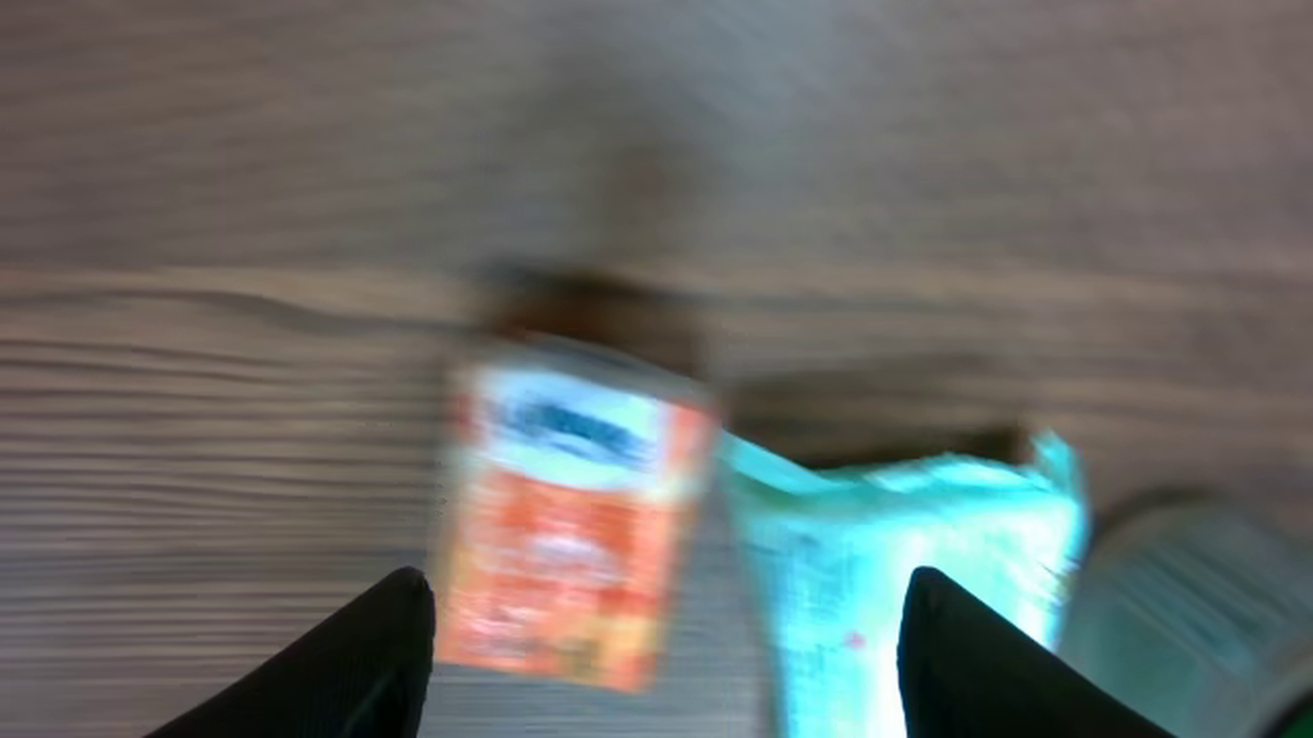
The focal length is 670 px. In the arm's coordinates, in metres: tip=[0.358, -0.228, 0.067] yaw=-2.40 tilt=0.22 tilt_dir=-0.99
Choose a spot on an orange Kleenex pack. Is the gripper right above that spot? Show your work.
Orange Kleenex pack: at (589, 429)
Going straight down, the gripper lands at: (646, 480)
Error right in the image ≈ -0.011 m
Error up in the image ≈ 0.012 m
Image right, in the arm's axes = (cos(yaw), sin(yaw)) = (cos(-2.40), sin(-2.40)) = (-0.737, -0.675)
Image up, in the arm's axes = (-sin(yaw), cos(yaw)) = (0.675, -0.737)
Move = error right · image right + error up · image up = -0.011 · (-0.737, -0.675) + 0.012 · (0.675, -0.737) = (0.016, -0.001) m
New position = tip + move = (0.358, -0.228) + (0.016, -0.001) = (0.374, -0.229) m
Length of the move = √(0.016² + (-0.001)²) = 0.016 m
Lined up (within 0.02 m)? 0.016 < 0.02, so yes
